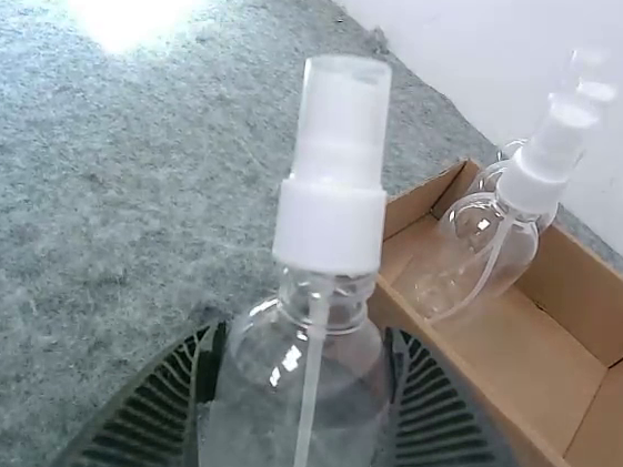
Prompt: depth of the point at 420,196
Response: 0.360 metres

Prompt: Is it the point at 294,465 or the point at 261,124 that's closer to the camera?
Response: The point at 294,465

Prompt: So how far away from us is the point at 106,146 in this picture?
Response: 0.335 metres

